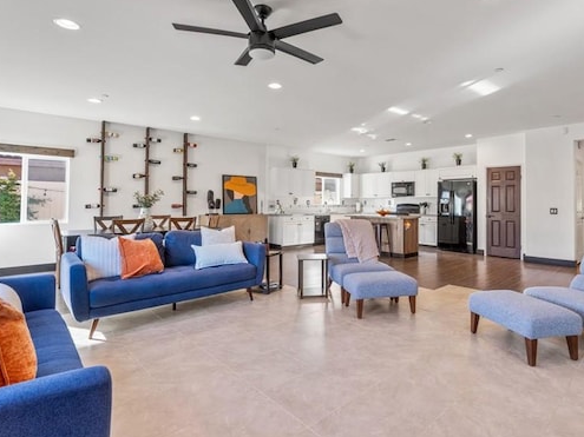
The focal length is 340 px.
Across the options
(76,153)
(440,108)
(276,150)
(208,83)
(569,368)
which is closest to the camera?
(569,368)

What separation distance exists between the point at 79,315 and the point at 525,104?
19.8 feet

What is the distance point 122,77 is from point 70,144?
271cm

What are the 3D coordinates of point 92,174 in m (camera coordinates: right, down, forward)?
(-3.51, -0.77, 6.43)

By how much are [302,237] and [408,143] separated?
141 inches

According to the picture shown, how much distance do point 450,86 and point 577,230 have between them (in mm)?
4249

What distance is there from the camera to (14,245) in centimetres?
585

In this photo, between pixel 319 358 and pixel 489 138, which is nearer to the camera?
pixel 319 358

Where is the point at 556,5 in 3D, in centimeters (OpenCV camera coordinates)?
(201, -162, 244)

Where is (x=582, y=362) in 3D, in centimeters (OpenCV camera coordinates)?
(213, 105, 229)

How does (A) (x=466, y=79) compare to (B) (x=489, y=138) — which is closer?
(A) (x=466, y=79)

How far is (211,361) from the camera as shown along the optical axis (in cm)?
257

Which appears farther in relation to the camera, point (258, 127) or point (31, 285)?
point (258, 127)

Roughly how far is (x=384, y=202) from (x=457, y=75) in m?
6.45

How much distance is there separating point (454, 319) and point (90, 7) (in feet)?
13.6

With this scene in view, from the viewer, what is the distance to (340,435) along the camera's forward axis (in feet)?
5.48

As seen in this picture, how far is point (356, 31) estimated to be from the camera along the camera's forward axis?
2.98 m

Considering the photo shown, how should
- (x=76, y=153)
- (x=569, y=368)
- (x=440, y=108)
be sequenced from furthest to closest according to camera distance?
(x=76, y=153)
(x=440, y=108)
(x=569, y=368)

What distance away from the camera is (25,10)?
9.52 feet

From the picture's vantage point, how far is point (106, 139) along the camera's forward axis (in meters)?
6.53

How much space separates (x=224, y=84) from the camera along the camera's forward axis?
173 inches

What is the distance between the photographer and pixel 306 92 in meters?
4.60

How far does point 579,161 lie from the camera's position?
611 centimetres
